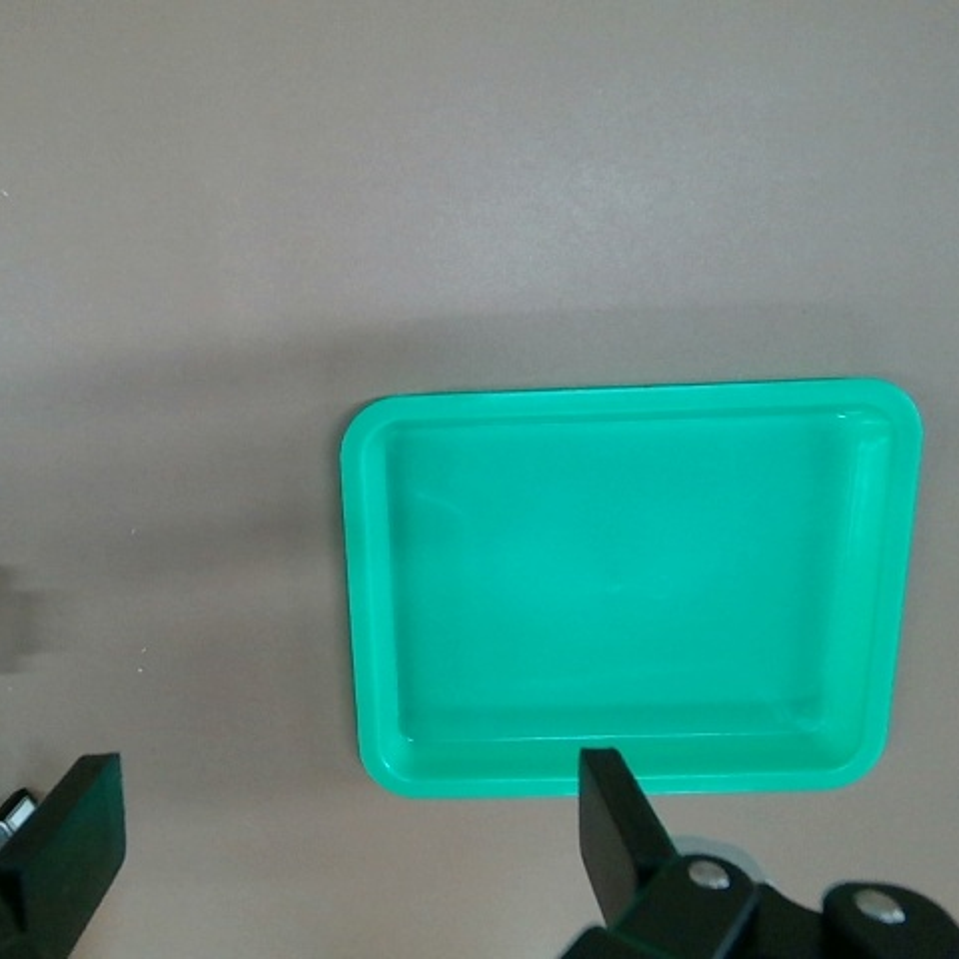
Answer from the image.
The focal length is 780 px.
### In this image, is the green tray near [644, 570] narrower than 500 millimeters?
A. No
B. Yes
B.

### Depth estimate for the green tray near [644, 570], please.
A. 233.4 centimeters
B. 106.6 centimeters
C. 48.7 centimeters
C.

